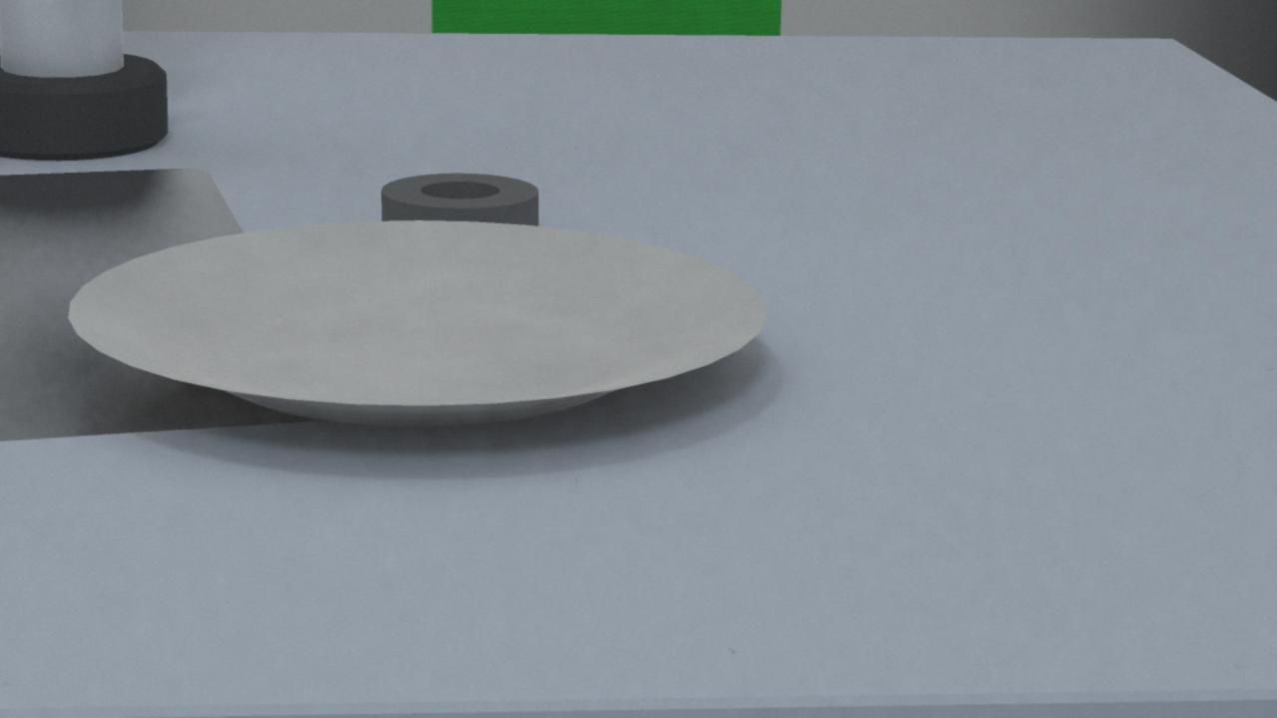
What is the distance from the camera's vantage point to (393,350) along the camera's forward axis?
35.63 inches

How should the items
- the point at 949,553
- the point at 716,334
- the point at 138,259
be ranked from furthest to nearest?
the point at 138,259, the point at 716,334, the point at 949,553

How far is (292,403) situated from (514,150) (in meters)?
0.442

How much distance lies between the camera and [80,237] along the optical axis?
1.062 meters

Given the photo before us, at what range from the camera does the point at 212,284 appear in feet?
3.108

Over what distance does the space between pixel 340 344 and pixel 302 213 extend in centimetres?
21.2

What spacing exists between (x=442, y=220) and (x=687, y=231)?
0.109 meters

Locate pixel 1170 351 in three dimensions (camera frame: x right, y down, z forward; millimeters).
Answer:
(188, -3, 940)

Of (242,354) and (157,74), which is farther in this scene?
(157,74)

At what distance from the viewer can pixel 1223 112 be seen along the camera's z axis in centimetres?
137.0

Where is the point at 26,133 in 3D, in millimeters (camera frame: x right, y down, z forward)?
(-274, -101, 1191)

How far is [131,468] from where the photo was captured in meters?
0.795

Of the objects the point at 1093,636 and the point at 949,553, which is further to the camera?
the point at 949,553

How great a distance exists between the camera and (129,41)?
150.1cm

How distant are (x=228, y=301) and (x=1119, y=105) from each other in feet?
1.977

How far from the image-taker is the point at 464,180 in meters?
1.091

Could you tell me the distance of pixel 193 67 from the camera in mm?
1428
